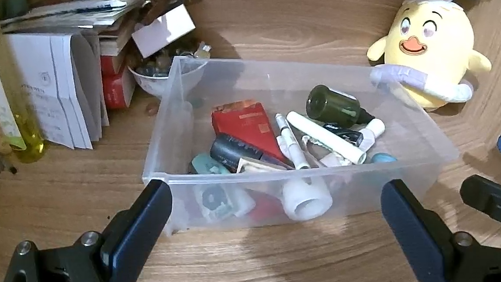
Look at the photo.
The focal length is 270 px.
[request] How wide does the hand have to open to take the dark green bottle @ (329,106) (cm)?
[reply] 3.6 cm
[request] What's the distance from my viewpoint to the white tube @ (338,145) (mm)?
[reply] 262 mm
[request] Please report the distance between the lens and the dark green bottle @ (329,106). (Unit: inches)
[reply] 11.5 in
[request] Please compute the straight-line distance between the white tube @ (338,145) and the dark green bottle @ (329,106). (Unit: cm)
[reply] 5.0 cm
